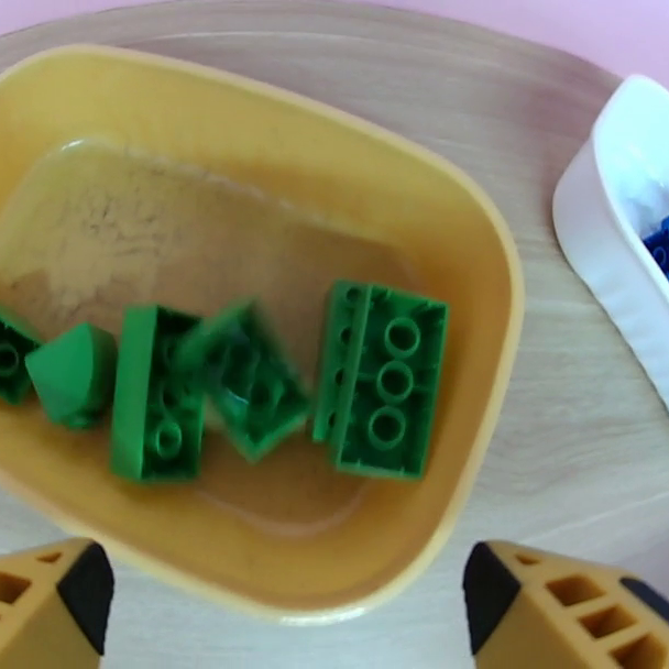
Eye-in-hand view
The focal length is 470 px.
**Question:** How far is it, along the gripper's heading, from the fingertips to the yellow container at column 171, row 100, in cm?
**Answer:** 13.7 centimetres

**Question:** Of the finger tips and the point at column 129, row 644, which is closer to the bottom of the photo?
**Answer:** the point at column 129, row 644

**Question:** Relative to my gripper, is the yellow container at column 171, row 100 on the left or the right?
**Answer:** left

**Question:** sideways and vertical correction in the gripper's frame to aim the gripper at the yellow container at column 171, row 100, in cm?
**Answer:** 4.8 centimetres to the left, 9.7 centimetres up

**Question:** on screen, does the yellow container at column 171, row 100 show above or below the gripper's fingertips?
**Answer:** above

